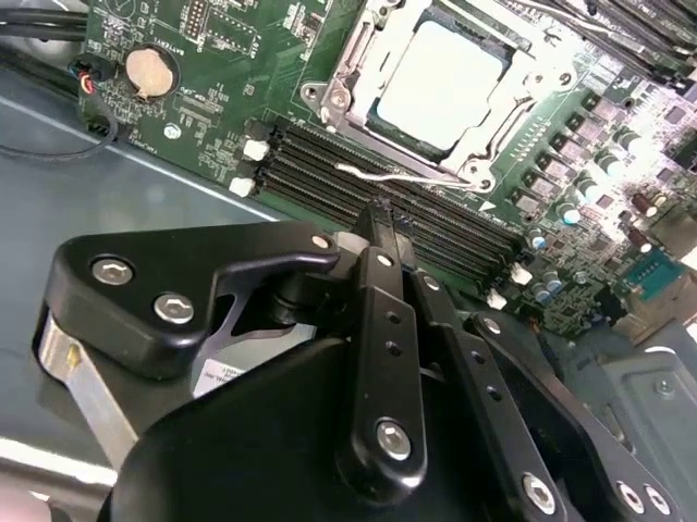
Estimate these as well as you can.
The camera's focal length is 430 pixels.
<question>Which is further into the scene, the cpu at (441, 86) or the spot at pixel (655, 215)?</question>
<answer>the spot at pixel (655, 215)</answer>
